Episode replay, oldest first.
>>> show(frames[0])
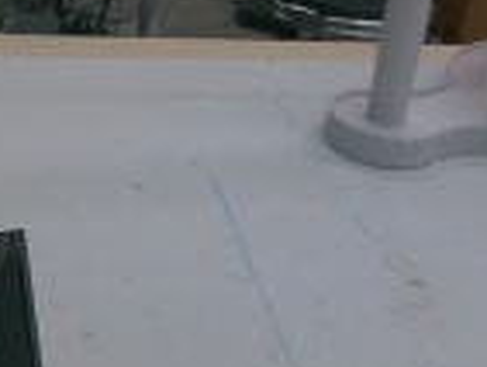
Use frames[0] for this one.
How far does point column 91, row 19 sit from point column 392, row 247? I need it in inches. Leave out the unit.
76.9
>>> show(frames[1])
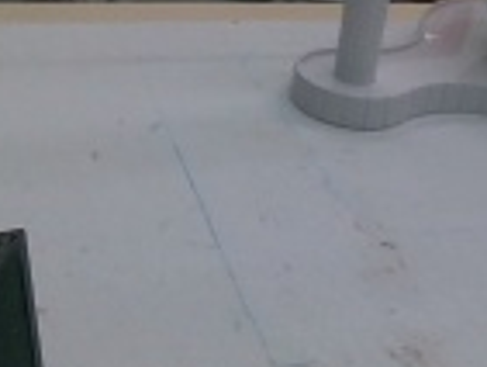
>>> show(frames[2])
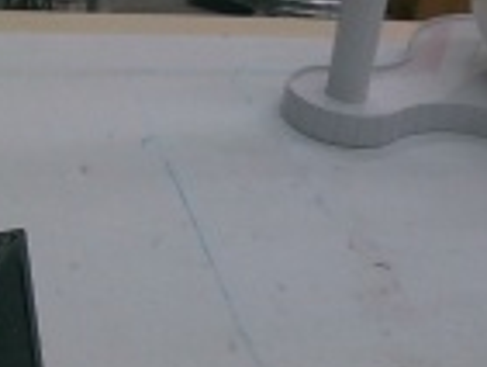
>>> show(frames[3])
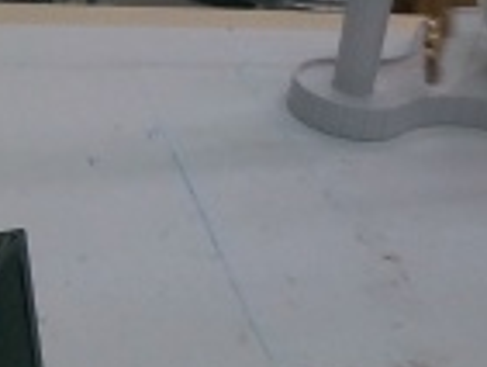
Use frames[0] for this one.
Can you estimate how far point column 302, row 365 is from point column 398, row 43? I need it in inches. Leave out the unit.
6.5
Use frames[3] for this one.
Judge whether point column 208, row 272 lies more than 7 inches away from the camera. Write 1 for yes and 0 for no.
1
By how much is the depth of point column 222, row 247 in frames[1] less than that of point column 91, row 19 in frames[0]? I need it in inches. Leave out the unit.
73.7
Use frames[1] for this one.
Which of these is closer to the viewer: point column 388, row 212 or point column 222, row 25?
point column 388, row 212
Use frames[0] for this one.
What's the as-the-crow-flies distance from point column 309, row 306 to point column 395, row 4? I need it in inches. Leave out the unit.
5.8
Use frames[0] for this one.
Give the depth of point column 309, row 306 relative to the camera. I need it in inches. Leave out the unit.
10.5
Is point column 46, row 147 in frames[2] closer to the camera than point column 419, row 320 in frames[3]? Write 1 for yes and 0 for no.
0
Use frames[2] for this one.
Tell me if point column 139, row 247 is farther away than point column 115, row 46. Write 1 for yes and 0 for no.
0
